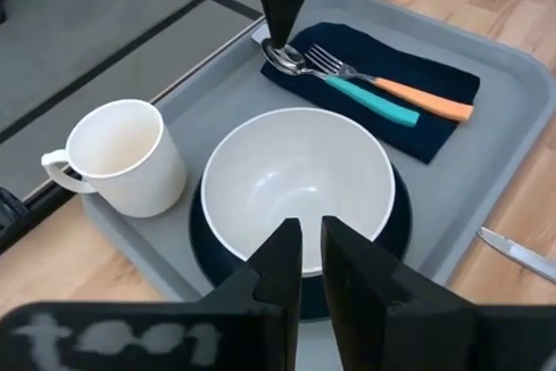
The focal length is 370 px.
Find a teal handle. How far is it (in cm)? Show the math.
Location: (395, 113)
Edges: (324, 80), (415, 121)
Apparent span = √((415 − 324)² + (121 − 80)²) = 100 px
Actual span ≈ 11.8 cm
Depth = focal length × actual span ÷ apparent span = 370 × 11.8 ÷ 100 = 43.7 cm
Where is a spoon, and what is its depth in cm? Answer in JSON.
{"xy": [283, 57], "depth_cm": 46.0}
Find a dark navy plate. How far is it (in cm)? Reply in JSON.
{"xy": [217, 262], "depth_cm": 31.5}
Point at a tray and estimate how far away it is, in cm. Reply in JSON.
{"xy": [455, 184], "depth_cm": 36.1}
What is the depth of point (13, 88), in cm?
185.6
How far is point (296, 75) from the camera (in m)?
0.454
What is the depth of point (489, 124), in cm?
39.6
